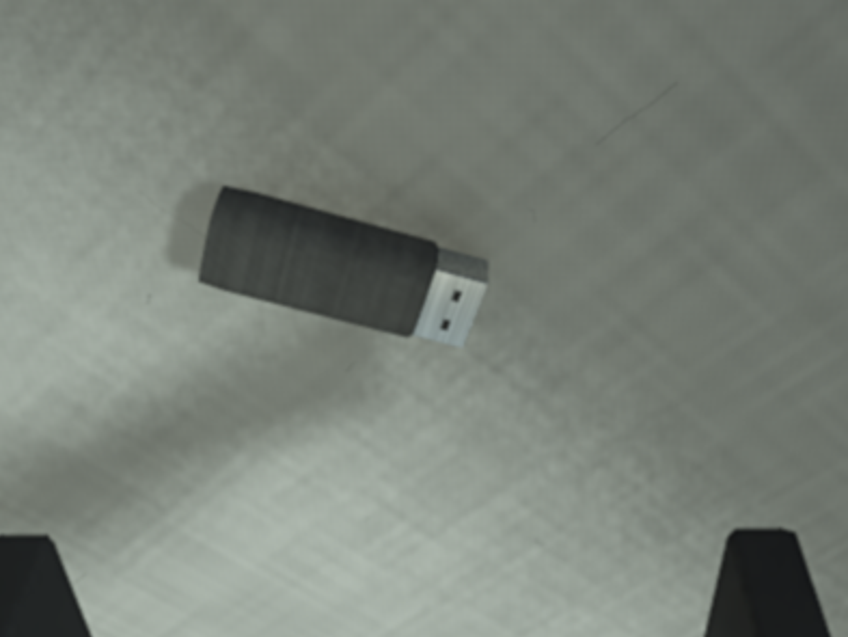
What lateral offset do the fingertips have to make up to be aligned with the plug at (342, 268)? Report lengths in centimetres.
1.4cm left.

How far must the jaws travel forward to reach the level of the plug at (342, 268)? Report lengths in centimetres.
6.5cm.

